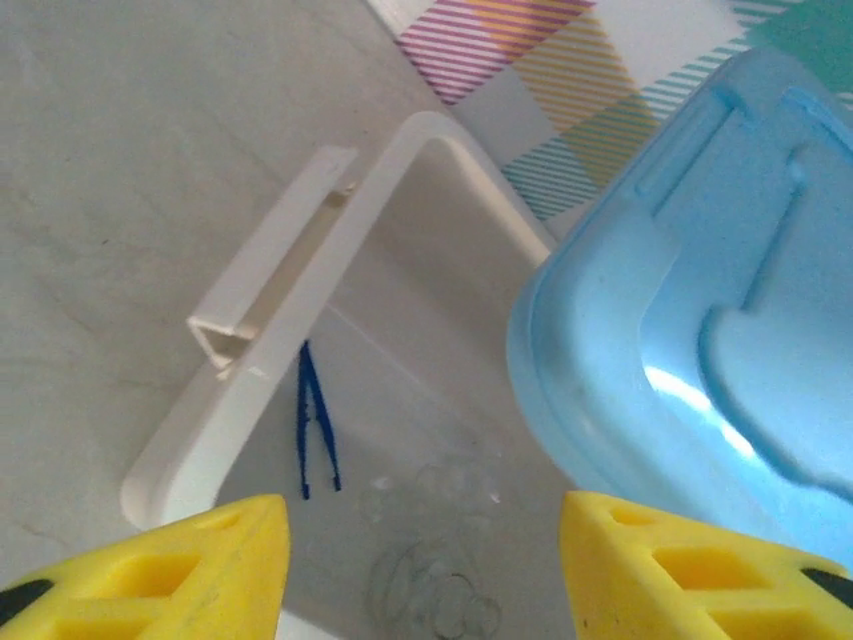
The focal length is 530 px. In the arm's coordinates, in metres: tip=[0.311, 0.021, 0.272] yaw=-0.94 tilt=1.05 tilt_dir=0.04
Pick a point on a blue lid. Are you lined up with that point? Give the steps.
Blue lid: pixel (680, 346)
Going straight down, the gripper lands at: (79, 515)
Offset right in the image ≈ 0.068 m
Offset up in the image ≈ 0.041 m
Image right, in the arm's axes = (cos(yaw), sin(yaw)) = (cos(-0.94), sin(-0.94)) = (0.590, -0.808)
Image up, in the arm's axes = (-sin(yaw), cos(yaw)) = (0.808, 0.590)
Move = offset right × image right + offset up × image up = 0.068 × (0.590, -0.808) + 0.041 × (0.808, 0.590) = (0.073, -0.031) m
Target = tip + move = (0.311, 0.021) + (0.073, -0.031) = (0.384, -0.010) m
Length of the move = √(0.073² + (-0.031)²) = 0.079 m
Lined up (within 0.02 m)? 0.079 ≥ 0.02, so no
